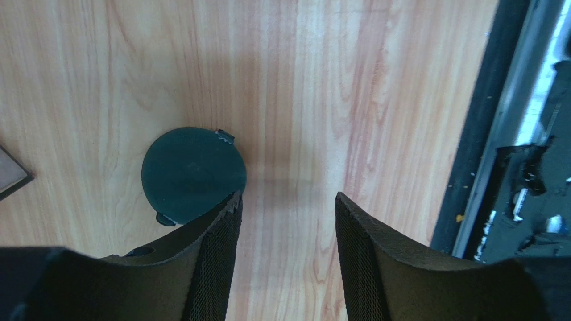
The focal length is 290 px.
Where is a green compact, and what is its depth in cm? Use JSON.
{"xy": [191, 174], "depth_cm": 14.8}
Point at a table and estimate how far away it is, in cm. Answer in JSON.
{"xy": [335, 80], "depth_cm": 14.9}
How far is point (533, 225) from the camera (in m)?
0.20
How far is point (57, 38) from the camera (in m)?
0.12
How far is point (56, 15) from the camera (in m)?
0.12
